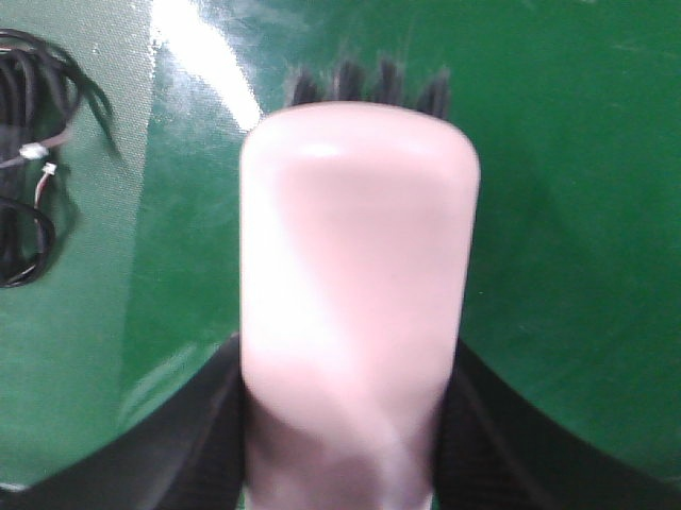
Question: Looking at this photo, what's the depth of the spot at [255, 47]? Measure in cm.
Answer: roughly 22.3 centimeters

Question: How far is it from the spot at [362, 41] over to the spot at [444, 186]? Measure in cm.
Answer: roughly 15.1 centimeters

Question: For my depth test, please say which of the spot at [362, 41] and the spot at [444, 186] is the farther object.
Answer: the spot at [362, 41]

Question: Say the depth of the spot at [538, 33]. Measure in cm.
Answer: roughly 21.5 centimeters

Question: Depth to the spot at [296, 254], please. Measure in cm.
Answer: roughly 9.1 centimeters

Question: Which has the larger depth value, the spot at [352, 75] or the spot at [528, 488]?
Answer: the spot at [352, 75]

Question: How far off is the spot at [352, 75] from the spot at [255, 47]? Measure in cm.
Answer: roughly 4.7 centimeters

